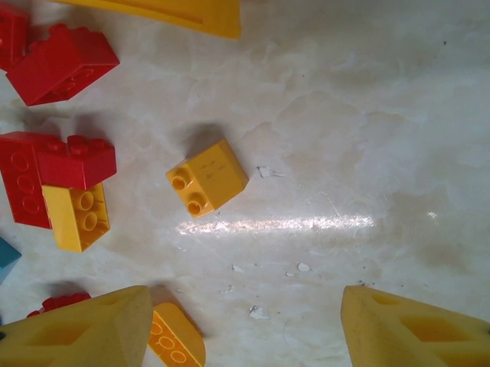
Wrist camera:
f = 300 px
Input: Which side of the yellow brick near <77, 212> would I tap, left or right as seen in the image, to move it farther from the orange-yellow brick near <211, 177>?
Output: right
Input: The yellow brick near <77, 212> would fall on which page of a book spread, right or left, if the image is printed mirrored?
Output: right
Input: Suppose the orange-yellow brick near <211, 177> gets packed so it sits right over the red lego near <65, 63>. In the photo, does the orange-yellow brick near <211, 177> move left or right?
Output: left
Input: Working up from the photo's lower edge, would the red lego near <65, 63> be met sooner than the orange-yellow brick near <211, 177>?
Output: no
